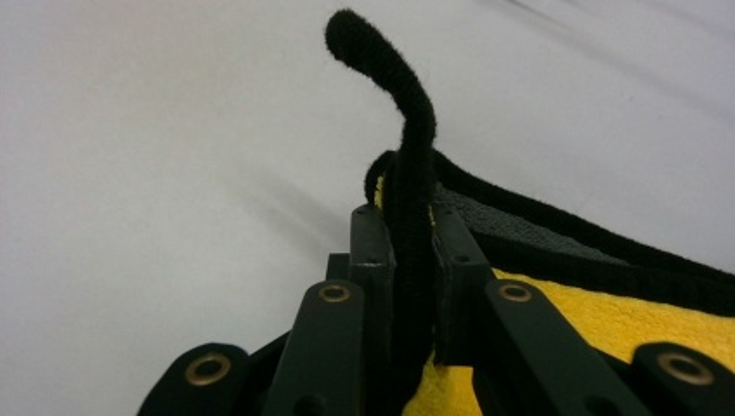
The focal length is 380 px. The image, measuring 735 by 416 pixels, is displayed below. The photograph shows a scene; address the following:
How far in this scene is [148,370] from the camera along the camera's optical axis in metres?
0.122

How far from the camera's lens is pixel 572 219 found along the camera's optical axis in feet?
0.486

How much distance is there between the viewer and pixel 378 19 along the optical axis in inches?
7.90

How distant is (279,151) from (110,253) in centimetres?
7.4

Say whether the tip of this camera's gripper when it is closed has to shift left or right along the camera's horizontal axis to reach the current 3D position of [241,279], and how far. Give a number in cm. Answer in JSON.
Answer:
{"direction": "left", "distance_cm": 5.4}

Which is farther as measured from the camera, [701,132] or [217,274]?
[701,132]

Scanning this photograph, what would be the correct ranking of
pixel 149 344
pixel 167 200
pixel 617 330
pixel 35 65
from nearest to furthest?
pixel 617 330, pixel 149 344, pixel 167 200, pixel 35 65

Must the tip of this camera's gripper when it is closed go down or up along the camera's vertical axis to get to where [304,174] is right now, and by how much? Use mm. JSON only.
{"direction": "up", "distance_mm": 20}

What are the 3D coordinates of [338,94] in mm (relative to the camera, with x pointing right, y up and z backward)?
(-13, 53, -176)

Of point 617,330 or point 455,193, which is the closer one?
point 617,330

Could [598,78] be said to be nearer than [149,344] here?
No

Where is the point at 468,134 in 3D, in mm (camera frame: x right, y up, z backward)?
(46, 33, -170)

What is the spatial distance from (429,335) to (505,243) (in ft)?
0.163

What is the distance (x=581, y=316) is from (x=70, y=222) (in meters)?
0.179

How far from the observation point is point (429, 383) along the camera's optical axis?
9.1cm

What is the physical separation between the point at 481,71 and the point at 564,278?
116 mm

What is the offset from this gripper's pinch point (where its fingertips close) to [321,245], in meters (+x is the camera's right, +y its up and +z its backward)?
(-0.026, -0.008, -0.031)

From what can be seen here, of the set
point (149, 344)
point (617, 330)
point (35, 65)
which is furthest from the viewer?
point (35, 65)

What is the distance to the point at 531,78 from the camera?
187 millimetres

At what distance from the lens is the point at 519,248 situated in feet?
0.396

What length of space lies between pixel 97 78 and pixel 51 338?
11.7 centimetres

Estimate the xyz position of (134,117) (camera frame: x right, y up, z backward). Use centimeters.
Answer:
(-10.3, 4.0, -16.6)

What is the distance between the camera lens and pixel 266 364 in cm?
6.2

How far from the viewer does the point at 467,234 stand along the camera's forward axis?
87 millimetres

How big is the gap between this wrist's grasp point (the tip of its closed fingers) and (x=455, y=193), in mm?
44

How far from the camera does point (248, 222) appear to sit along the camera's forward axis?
146mm

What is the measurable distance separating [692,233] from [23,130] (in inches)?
11.15
